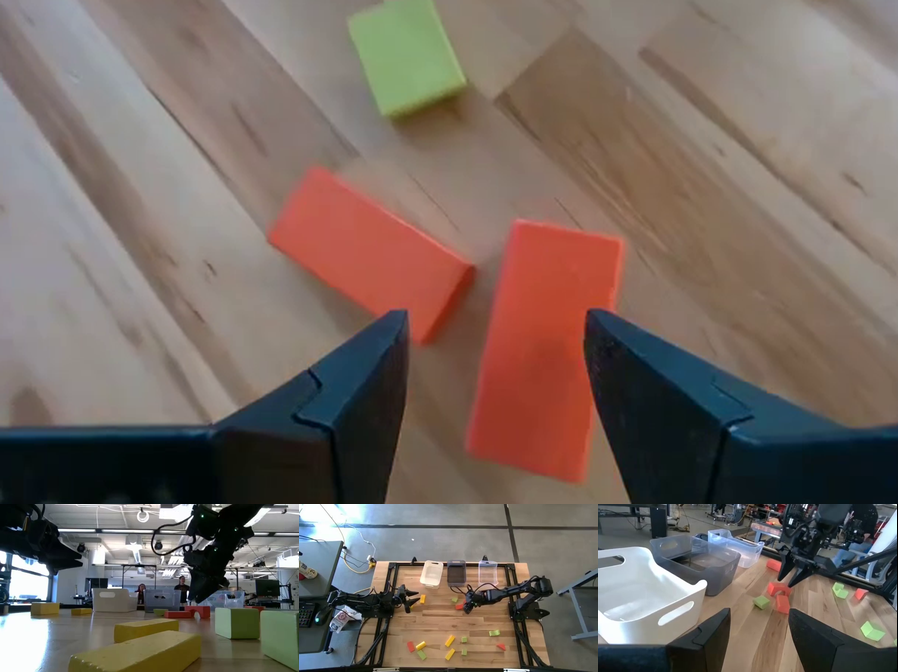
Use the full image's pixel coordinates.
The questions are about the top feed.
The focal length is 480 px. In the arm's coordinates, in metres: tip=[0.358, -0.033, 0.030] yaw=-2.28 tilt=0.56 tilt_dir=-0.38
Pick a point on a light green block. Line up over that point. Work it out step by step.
Light green block: at (408, 52)
Where the gripper would land: (508, 330)
Gap right in the picture ≈ -0.031 m
Gap up in the picture ≈ 0.085 m
Picture right, in the arm's axes = (cos(yaw), sin(yaw)) = (cos(-2.28), sin(-2.28)) = (-0.651, -0.759)
Picture up, in the arm's axes = (-sin(yaw), cos(yaw)) = (0.759, -0.651)
Move = gap right × picture right + gap up × picture up = -0.031 × (-0.651, -0.759) + 0.085 × (0.759, -0.651) = (0.085, -0.032) m
New position = tip + move = (0.358, -0.033) + (0.085, -0.032) = (0.443, -0.065) m
Length of the move = √(0.085² + (-0.032)²) = 0.091 m
Already lined up (within 0.02 m)? 0.091 ≥ 0.02, so no
